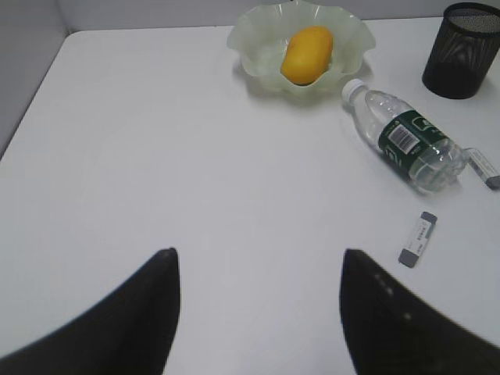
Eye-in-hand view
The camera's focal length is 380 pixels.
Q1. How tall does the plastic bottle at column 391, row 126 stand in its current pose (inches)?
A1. 2.2 inches

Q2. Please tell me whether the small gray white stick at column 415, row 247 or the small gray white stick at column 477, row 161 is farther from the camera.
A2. the small gray white stick at column 477, row 161

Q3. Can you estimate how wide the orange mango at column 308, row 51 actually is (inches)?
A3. 2.6 inches

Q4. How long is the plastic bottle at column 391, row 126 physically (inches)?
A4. 7.0 inches

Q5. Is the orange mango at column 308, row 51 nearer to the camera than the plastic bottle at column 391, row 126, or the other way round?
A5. the plastic bottle

